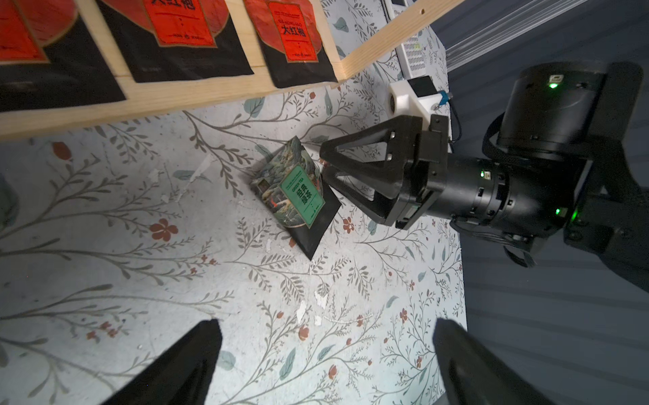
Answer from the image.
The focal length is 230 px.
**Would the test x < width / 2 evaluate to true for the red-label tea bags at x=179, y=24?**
yes

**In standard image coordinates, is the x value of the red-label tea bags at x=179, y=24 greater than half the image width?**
no

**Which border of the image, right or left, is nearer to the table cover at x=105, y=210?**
left

